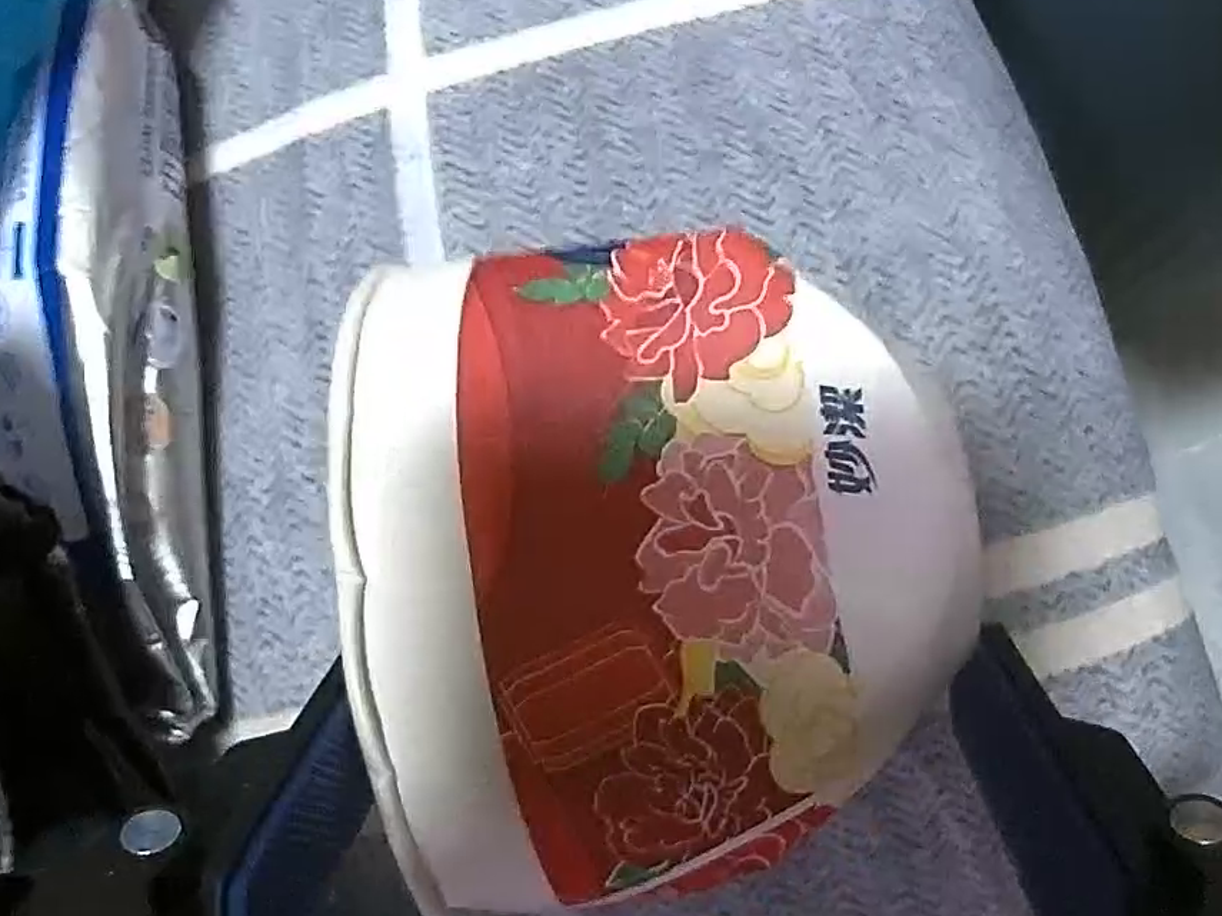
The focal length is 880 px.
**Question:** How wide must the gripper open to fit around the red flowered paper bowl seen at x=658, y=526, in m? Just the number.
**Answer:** 0.079

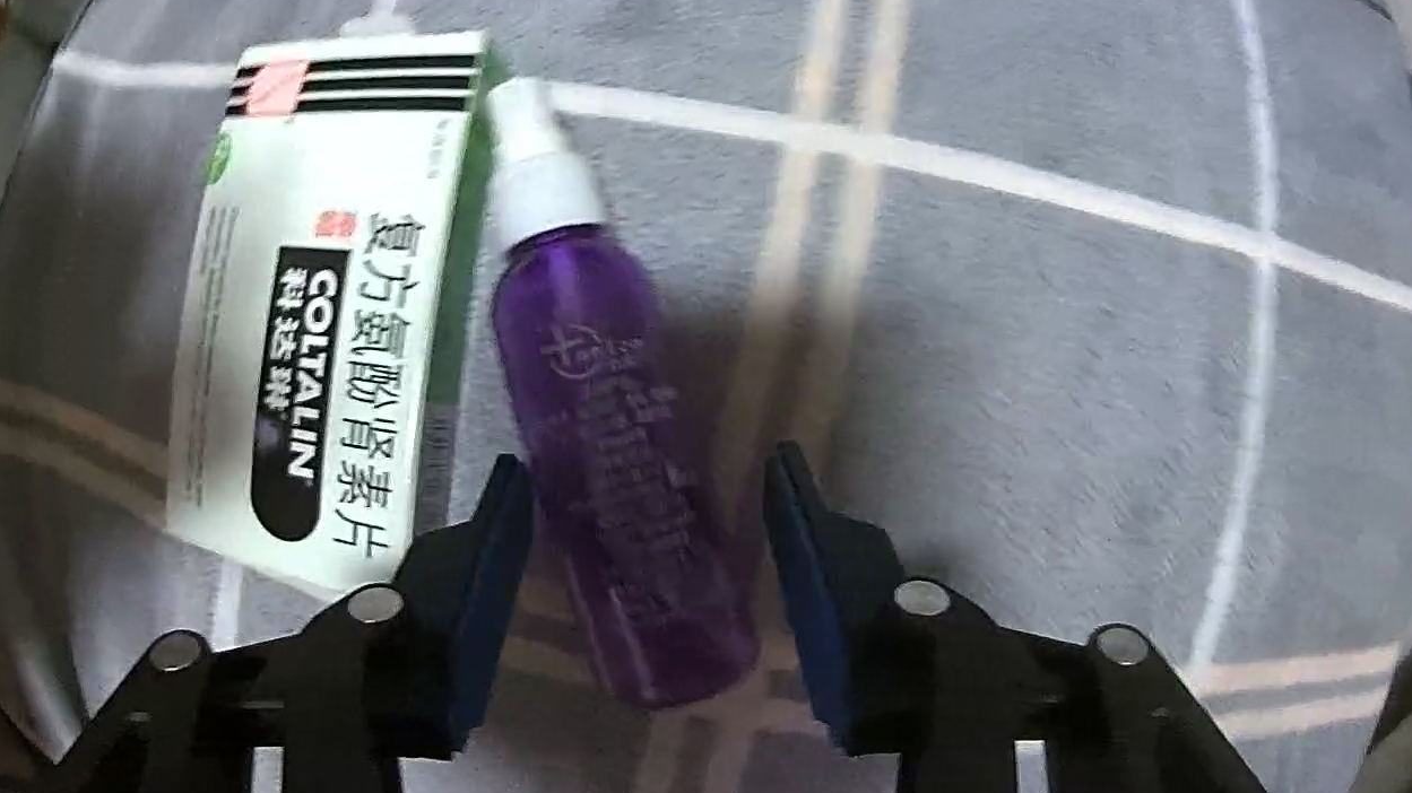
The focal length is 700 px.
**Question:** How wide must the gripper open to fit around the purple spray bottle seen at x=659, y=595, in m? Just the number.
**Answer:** 0.027

